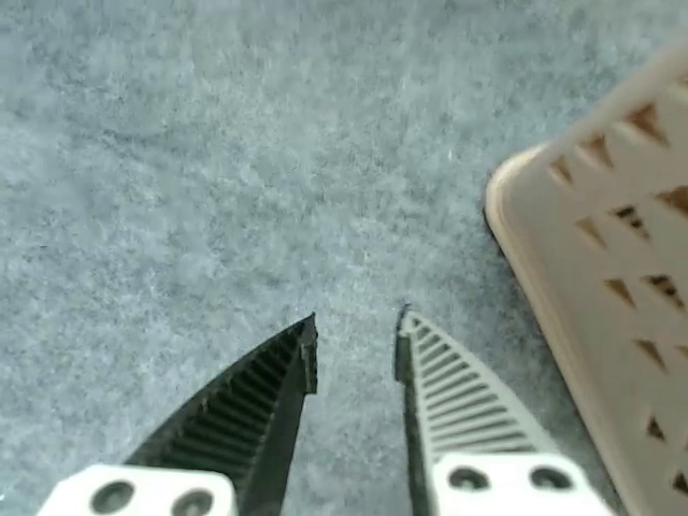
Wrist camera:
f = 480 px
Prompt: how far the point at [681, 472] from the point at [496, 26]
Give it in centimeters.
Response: About 14.5 centimeters.

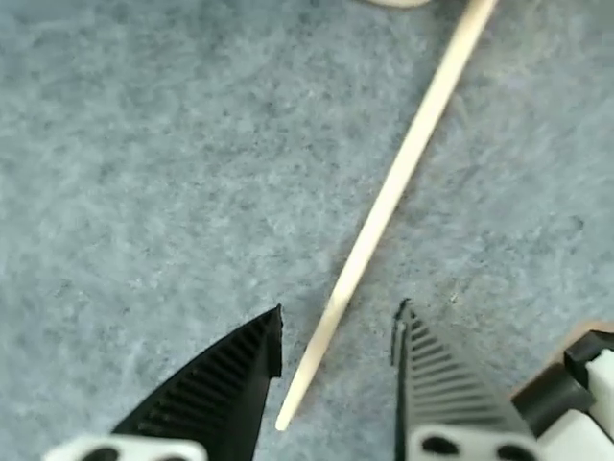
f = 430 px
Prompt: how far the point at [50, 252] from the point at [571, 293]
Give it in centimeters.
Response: About 17.0 centimeters.

